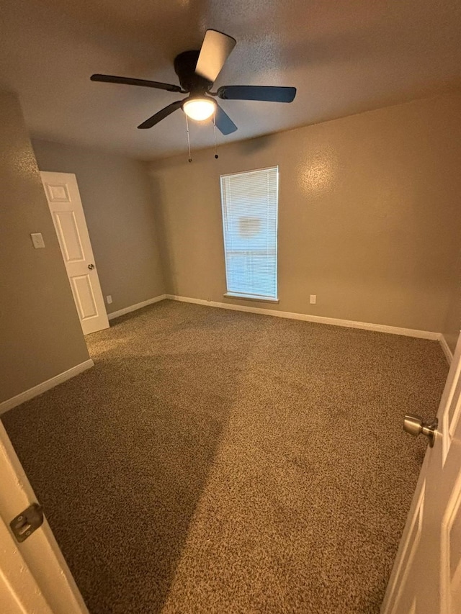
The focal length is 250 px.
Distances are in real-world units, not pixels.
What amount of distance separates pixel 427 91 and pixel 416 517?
3106 millimetres

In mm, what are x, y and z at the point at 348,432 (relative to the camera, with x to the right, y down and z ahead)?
(787, 837, 1660)

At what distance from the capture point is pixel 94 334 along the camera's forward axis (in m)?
3.45

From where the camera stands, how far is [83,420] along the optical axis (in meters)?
1.90

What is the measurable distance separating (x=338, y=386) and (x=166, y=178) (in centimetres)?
386

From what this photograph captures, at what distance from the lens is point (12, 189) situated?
77.2 inches

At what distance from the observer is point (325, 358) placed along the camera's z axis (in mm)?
2512

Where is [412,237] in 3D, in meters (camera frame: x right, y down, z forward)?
(1.90, -0.73, 2.60)

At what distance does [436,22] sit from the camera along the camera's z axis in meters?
1.37

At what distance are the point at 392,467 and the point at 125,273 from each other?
13.2 feet

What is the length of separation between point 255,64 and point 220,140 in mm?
1604

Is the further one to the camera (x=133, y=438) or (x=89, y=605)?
(x=133, y=438)

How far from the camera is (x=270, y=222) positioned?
3.37 m

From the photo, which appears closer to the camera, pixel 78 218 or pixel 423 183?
pixel 423 183

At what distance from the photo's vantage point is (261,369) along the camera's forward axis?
241 cm

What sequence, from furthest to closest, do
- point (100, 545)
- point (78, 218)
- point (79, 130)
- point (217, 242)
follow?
point (217, 242), point (78, 218), point (79, 130), point (100, 545)

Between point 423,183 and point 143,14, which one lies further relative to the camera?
point 423,183

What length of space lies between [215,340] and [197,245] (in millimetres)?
1830

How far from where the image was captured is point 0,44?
1403 mm

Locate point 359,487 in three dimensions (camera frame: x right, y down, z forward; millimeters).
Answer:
(685, 964, 1324)

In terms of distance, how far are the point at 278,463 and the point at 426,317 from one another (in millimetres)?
2389

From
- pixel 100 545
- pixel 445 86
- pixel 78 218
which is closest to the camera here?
pixel 100 545

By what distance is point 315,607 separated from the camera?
0.94m
